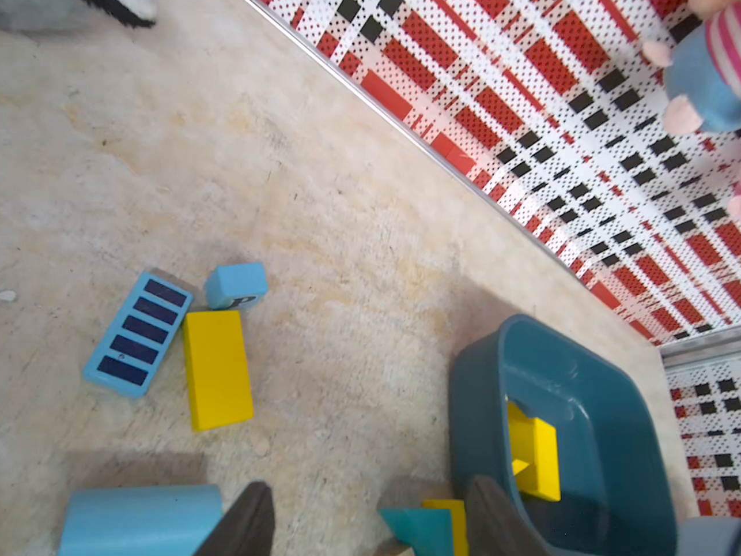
fingertips—the yellow brick seen at (218, 368) distance?
A. 150 mm
B. 368 mm
C. 235 mm
A. 150 mm
Give the straight-line distance between the tub seen at (474, 368) and the tool tip.
A. 53 mm
B. 114 mm
C. 25 mm
D. 244 mm
D. 244 mm
